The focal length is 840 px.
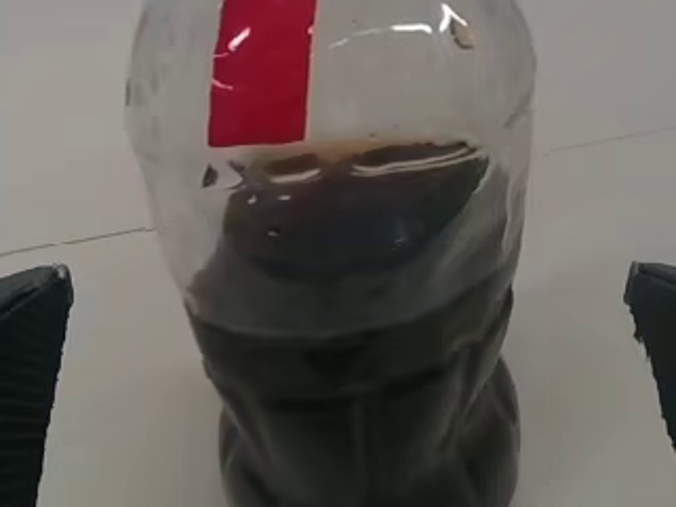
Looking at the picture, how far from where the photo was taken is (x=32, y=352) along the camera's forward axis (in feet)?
0.281

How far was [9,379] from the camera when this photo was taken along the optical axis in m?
0.079

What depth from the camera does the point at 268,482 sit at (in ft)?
0.511

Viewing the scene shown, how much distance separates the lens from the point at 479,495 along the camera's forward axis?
159 mm

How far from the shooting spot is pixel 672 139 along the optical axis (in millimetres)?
291

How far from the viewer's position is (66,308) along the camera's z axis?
3.89 inches

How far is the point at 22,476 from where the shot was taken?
0.082 m
